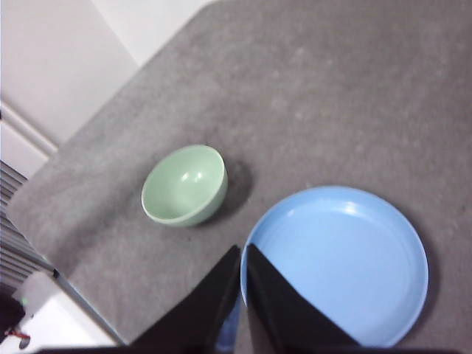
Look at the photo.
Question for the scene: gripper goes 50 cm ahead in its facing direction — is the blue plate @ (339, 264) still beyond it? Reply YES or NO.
NO

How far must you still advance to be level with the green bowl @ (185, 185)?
40.2 cm

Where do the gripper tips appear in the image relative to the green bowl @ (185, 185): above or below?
below

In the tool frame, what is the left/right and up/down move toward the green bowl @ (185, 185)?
left by 9.3 cm; down by 14.1 cm

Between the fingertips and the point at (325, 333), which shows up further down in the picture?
the point at (325, 333)

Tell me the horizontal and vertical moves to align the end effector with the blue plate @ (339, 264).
right by 11.1 cm; down by 16.0 cm

